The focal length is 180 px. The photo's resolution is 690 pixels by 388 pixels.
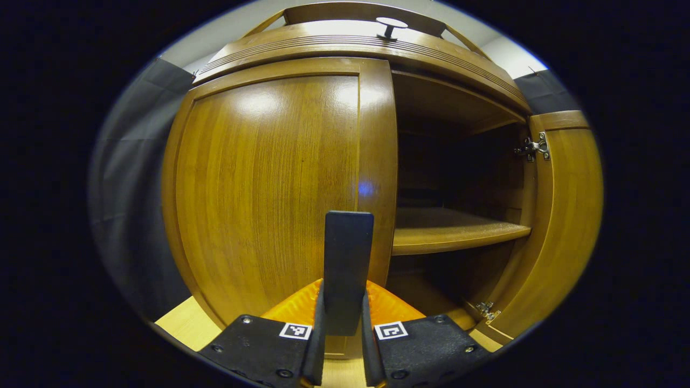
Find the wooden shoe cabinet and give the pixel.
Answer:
[356,46]

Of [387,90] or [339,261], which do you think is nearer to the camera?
[339,261]

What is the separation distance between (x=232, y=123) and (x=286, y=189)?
9.8 cm

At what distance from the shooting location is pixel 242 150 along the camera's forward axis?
133mm

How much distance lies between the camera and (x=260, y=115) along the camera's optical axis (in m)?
0.131

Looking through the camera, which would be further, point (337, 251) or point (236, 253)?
point (236, 253)

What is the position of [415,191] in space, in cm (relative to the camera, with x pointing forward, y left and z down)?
(48.3, -21.3, -1.8)

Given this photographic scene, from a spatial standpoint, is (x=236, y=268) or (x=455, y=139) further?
(x=455, y=139)

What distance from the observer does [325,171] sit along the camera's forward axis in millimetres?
139

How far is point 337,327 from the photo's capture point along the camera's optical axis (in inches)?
4.13

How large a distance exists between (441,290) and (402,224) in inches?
14.73

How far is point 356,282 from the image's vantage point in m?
0.106

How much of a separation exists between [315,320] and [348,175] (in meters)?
0.120

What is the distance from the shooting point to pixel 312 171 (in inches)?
5.44

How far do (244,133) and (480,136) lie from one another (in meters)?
0.450

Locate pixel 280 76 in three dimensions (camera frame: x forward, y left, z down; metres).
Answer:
(0.124, 0.064, -0.138)

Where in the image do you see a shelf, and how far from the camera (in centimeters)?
(453, 231), 19.2 centimeters

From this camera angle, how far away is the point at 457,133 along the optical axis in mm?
351

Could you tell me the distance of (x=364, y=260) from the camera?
0.345 ft
